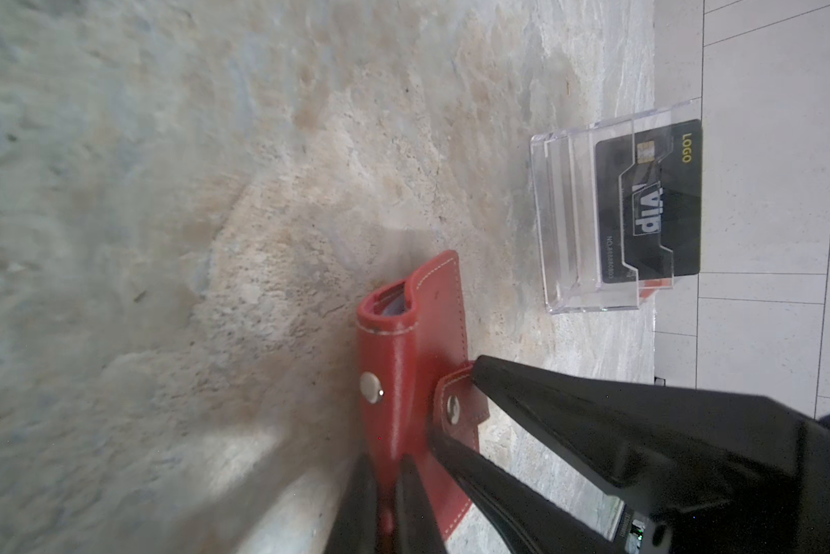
<question>Which way in the onboard image, up or down, gets the tool pointing at the black VIP card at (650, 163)?</question>
<answer>up</answer>
<question>Does the red leather-look book-style card holder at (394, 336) lie closer than 0.9 inches to the tips of the claw?</question>
<answer>no</answer>
<question>From the wrist camera, does the black VIP card show up left or right of the gripper?</question>
<answer>right</answer>
<question>Going 10 inches along the direction the fingers point: short of the black VIP card still?</question>
<answer>no</answer>
